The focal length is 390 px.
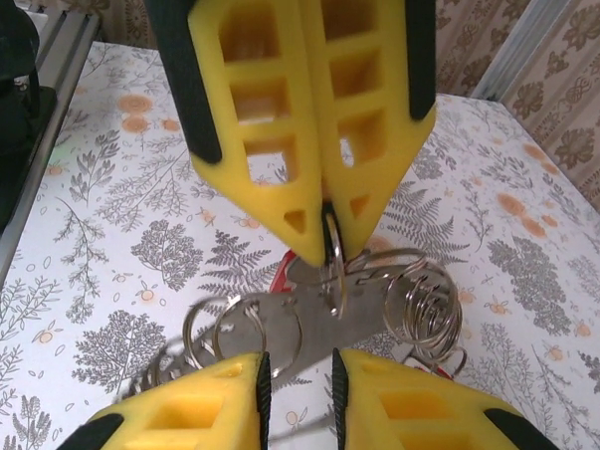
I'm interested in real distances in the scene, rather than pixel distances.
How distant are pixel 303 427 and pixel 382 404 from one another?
230 millimetres

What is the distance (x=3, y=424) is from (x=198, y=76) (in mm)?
270

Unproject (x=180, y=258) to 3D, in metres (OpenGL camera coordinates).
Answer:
(-0.103, -0.029, -0.336)

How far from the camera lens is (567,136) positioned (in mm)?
650

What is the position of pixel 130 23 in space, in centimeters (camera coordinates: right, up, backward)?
(-26.2, 31.2, -59.1)

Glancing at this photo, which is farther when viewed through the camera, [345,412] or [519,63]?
[519,63]

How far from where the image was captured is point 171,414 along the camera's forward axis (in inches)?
2.68

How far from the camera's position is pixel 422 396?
2.78 inches

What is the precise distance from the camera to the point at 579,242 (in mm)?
500

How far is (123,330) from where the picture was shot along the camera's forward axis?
0.932 ft

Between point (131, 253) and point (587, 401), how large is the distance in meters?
0.419

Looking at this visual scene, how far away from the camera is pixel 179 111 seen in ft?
0.231

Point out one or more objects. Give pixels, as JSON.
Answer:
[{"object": "red-headed key", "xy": [282, 270]}]

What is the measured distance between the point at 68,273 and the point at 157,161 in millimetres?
150

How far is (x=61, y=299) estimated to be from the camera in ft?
0.940

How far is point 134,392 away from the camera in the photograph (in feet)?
0.848

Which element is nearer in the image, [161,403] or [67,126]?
[161,403]

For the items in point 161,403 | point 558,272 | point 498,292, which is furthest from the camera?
point 558,272
